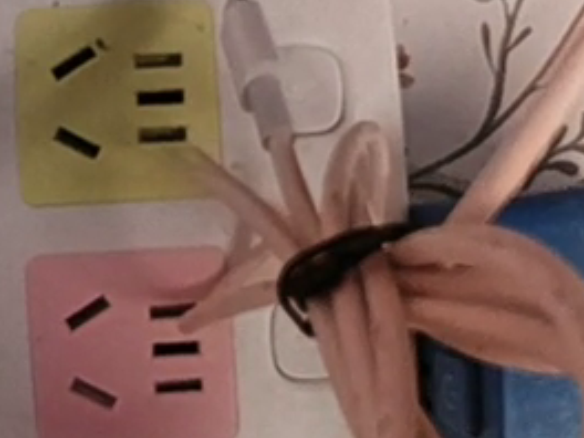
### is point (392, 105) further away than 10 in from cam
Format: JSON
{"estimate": false}

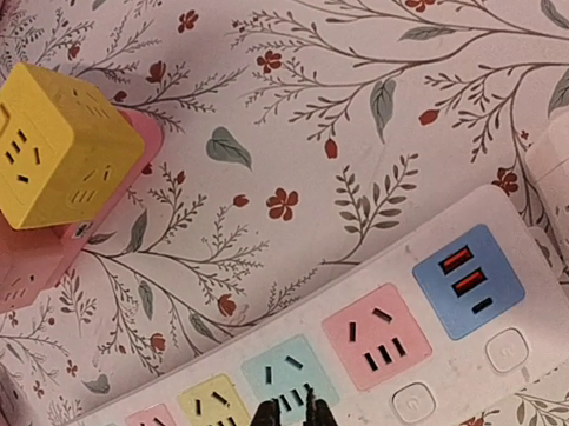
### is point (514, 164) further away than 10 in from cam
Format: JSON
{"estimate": false}

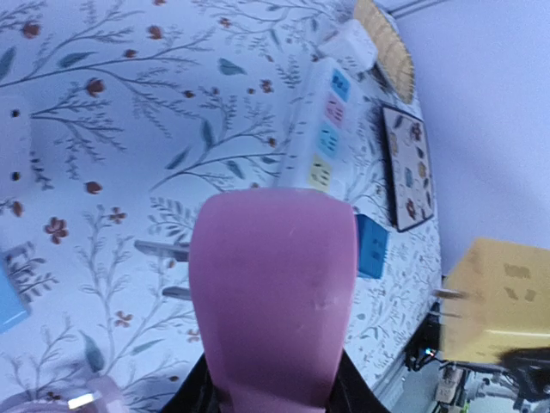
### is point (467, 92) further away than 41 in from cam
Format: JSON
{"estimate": false}

